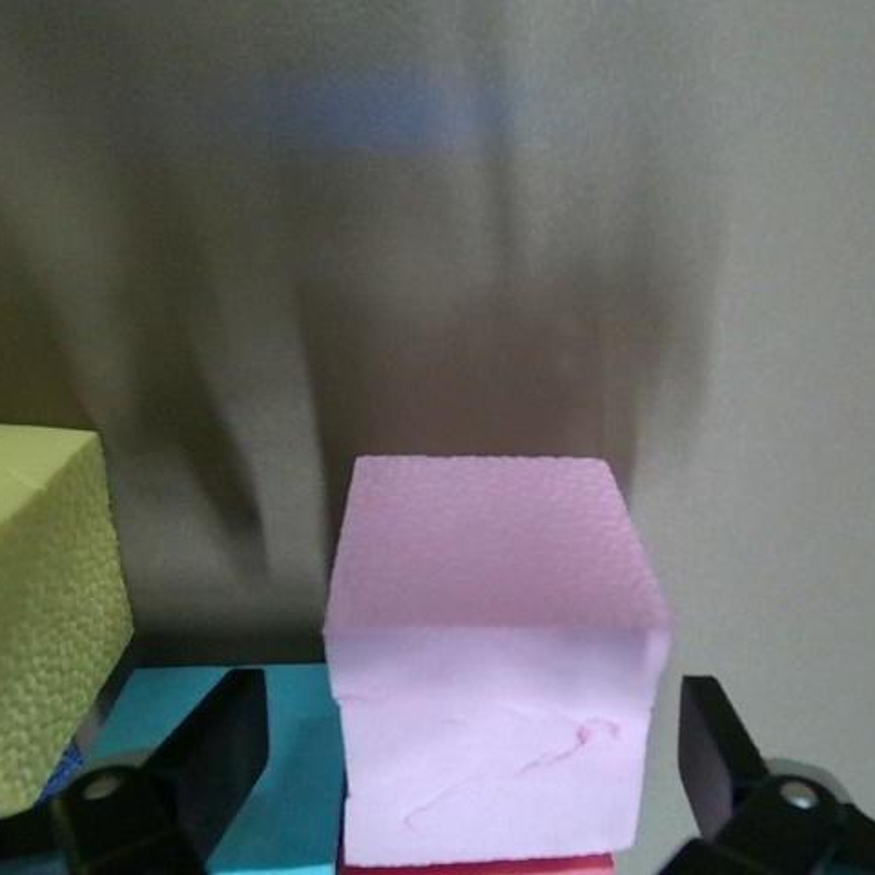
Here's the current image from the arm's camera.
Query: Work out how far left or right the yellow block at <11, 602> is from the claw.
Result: 8.1 centimetres to the left.
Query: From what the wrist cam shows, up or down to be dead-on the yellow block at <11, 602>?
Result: Up.
